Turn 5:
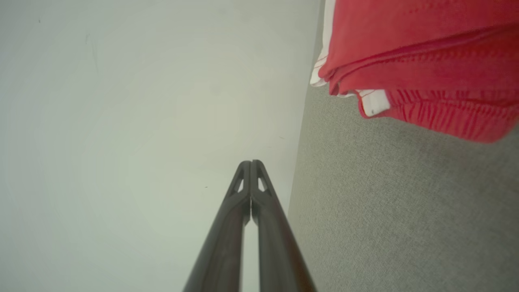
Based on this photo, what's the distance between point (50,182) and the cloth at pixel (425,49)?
840 millimeters

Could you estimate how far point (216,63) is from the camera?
528 millimeters

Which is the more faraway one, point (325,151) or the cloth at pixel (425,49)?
Point (325,151)

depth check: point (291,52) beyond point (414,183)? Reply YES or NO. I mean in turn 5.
YES

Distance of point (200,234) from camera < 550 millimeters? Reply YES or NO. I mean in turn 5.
NO

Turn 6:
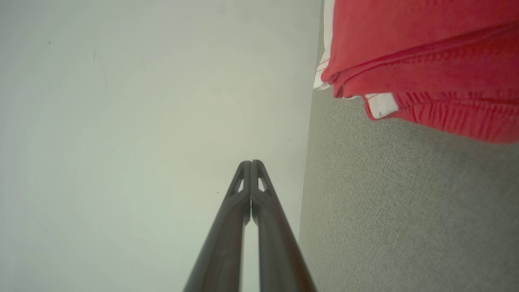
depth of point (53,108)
504 millimeters

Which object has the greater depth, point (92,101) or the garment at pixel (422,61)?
Point (92,101)

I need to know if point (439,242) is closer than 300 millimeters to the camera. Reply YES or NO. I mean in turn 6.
YES

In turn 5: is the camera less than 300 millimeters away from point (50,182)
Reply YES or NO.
NO

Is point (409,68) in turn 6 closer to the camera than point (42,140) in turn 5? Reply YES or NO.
YES

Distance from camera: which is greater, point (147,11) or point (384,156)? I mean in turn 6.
Point (147,11)

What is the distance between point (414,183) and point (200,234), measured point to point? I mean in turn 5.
723 millimeters

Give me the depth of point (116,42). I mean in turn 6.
490 millimeters

